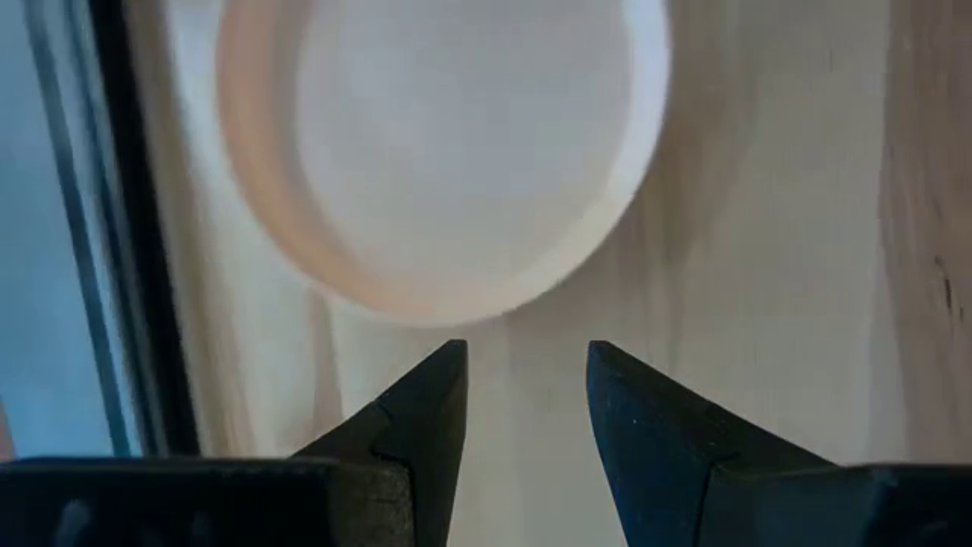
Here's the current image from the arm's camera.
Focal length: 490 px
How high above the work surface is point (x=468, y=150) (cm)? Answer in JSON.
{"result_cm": 0.0}

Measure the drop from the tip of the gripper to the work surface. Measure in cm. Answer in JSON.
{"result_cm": 9.8}

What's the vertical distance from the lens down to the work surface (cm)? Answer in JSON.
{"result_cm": 20.1}

